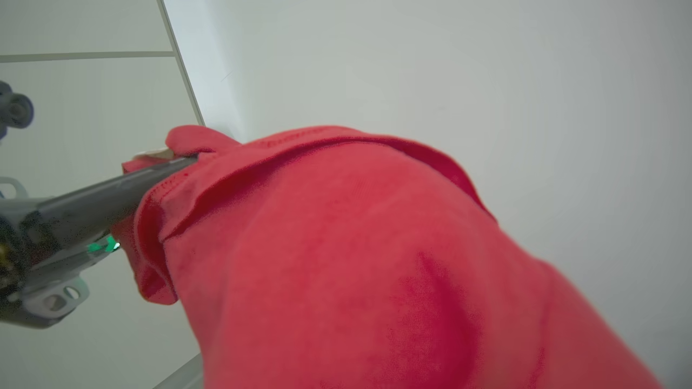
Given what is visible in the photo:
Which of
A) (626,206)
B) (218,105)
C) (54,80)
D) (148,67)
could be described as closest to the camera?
(626,206)

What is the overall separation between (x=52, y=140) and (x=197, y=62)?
1.575ft

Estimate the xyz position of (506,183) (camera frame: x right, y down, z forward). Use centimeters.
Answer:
(29.5, -5.7, 45.5)

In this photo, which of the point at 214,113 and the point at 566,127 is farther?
the point at 214,113

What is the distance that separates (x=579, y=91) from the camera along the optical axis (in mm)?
342

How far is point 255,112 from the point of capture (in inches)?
33.52

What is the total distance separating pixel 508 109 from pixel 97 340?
0.960 m

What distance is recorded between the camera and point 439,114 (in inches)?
19.00

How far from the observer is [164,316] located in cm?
68.7

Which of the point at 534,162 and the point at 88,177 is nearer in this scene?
the point at 534,162

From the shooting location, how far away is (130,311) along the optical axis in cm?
63.1

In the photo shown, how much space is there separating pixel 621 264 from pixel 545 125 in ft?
0.833

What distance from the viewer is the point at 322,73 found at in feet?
2.025

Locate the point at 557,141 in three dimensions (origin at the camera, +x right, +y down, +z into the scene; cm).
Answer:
(33.1, -11.3, 38.2)

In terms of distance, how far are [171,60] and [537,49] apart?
2.526 ft

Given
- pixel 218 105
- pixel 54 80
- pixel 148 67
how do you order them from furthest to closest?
1. pixel 218 105
2. pixel 148 67
3. pixel 54 80

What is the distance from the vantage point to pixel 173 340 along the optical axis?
0.703m

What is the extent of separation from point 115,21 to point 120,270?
55.7 cm

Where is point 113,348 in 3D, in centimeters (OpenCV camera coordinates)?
(-53.8, 31.6, 60.4)

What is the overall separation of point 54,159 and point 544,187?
0.911m

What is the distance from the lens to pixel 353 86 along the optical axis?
57.8cm

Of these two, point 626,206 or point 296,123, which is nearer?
point 626,206

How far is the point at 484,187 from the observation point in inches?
19.06
